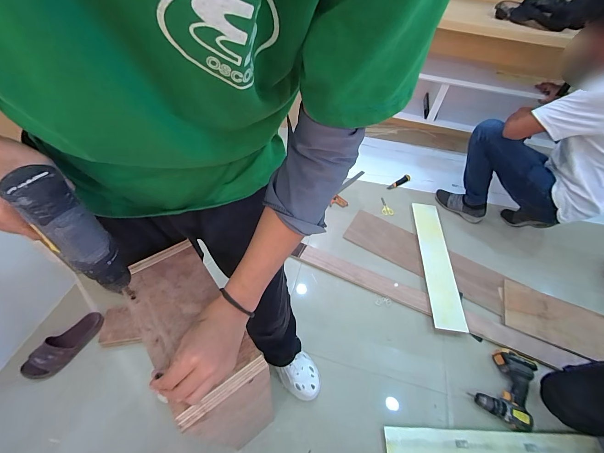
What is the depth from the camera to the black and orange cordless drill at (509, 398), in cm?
93.2
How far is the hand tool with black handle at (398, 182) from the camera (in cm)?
164.0
